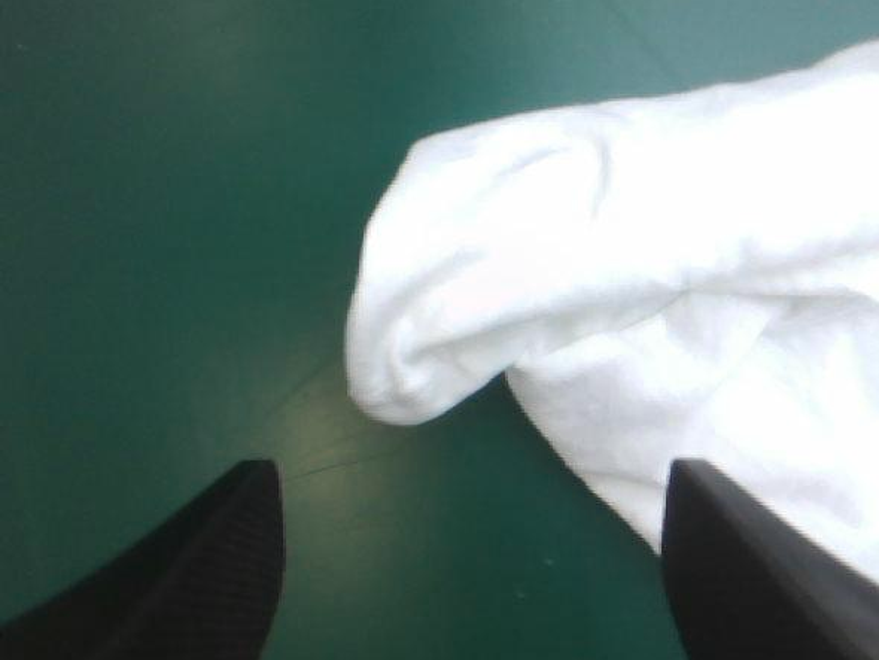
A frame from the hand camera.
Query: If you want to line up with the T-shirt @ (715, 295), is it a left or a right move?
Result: right
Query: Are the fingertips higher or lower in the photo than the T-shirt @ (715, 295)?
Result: lower
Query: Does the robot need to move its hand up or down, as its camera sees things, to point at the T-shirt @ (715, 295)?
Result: up
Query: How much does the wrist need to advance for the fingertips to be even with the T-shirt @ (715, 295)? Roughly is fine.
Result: 7cm
